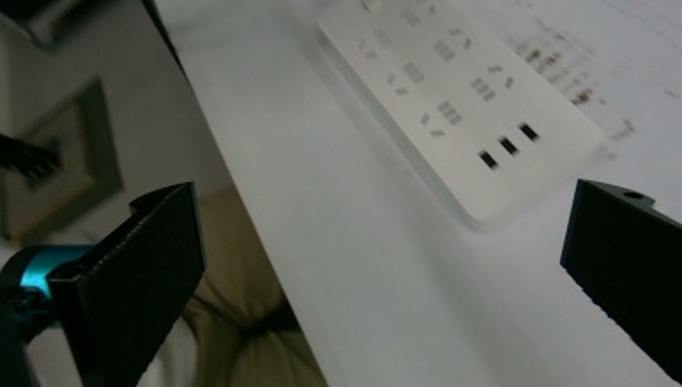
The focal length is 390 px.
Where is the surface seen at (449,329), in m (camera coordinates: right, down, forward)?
(0.065, 0.081, 0.228)

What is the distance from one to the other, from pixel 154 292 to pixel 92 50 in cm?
201.4

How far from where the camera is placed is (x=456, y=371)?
219 mm

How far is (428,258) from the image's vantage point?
0.806ft

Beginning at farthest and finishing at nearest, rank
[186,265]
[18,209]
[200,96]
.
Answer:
[18,209]
[200,96]
[186,265]

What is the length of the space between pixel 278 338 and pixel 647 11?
43.7 cm

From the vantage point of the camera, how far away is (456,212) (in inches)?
9.81

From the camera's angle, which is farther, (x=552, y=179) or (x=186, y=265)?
(x=552, y=179)

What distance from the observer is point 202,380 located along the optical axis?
15.76 inches

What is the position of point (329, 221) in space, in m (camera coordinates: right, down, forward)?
(-0.008, 0.021, 0.279)

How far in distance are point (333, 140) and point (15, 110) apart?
2084 mm

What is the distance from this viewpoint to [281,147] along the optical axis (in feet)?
1.040

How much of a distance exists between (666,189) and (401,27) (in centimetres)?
19.4

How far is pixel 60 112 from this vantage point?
1608 millimetres

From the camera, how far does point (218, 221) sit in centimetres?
47.0

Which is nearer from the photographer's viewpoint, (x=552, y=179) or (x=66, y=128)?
(x=552, y=179)

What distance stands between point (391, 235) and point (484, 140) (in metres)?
0.085

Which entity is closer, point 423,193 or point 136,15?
point 423,193

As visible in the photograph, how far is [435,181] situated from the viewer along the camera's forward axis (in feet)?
0.857

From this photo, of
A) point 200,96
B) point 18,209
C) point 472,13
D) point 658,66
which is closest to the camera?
point 658,66

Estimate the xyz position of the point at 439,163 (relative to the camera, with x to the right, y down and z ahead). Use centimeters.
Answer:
(6.0, -1.8, 23.5)

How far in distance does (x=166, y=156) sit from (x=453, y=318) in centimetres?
126.7

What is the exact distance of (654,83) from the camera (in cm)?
23.2
